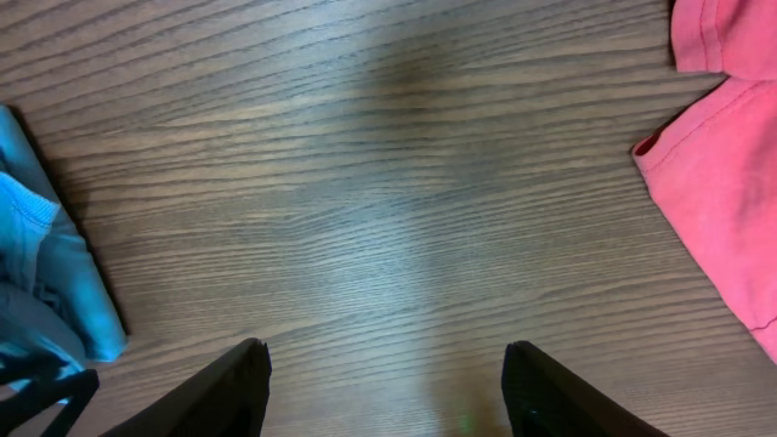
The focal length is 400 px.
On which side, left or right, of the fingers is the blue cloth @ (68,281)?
Left.
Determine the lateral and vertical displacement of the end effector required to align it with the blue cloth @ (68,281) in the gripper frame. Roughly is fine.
0.21 metres to the left, 0.08 metres down.
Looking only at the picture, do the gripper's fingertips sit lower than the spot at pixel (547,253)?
Yes.
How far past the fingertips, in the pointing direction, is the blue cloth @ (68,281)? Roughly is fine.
0.15 metres.
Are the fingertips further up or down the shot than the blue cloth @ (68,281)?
Down.
